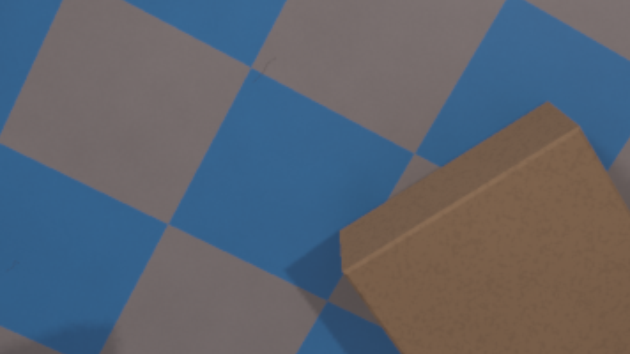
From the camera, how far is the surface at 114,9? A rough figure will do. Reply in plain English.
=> The surface at 114,9 sits about 18 cm away.
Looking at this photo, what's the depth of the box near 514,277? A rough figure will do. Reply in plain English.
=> The camera is 17 cm from the box near 514,277.
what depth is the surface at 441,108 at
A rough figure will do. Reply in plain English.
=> Maybe 19 cm.
